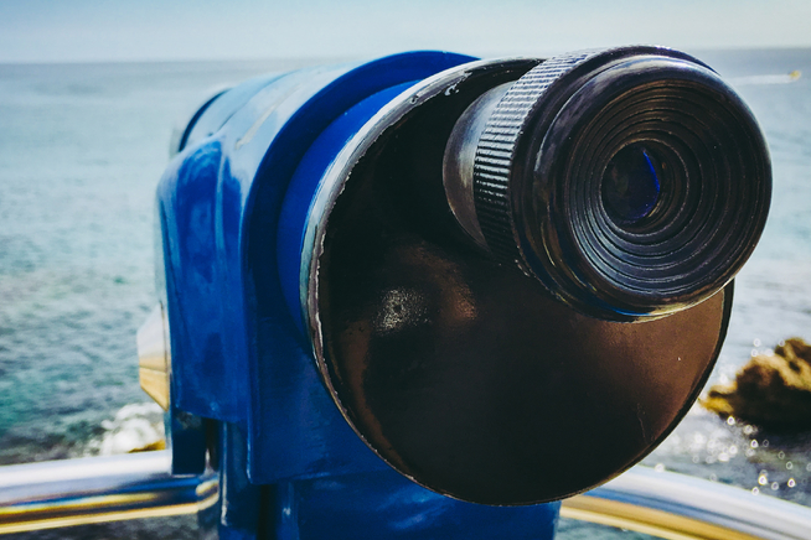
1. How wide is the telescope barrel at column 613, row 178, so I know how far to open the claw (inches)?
Around 2.1 in across.
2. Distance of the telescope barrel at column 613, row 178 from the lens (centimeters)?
The camera is 23.6 cm from the telescope barrel at column 613, row 178.
